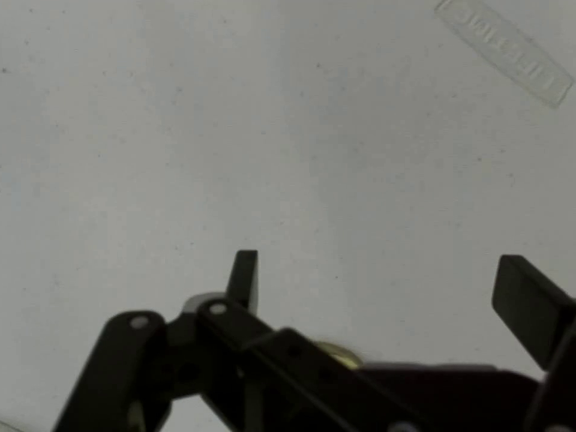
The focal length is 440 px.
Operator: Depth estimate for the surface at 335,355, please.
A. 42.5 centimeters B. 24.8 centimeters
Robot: B.
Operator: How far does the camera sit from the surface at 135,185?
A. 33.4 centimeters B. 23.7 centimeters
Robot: B.
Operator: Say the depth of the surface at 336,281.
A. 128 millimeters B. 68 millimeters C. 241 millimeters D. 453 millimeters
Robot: C.
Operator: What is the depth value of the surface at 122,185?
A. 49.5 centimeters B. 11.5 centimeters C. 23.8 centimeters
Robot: C.
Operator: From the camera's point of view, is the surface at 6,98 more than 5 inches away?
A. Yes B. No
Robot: A.
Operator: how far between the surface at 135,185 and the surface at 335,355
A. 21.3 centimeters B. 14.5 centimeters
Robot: B.
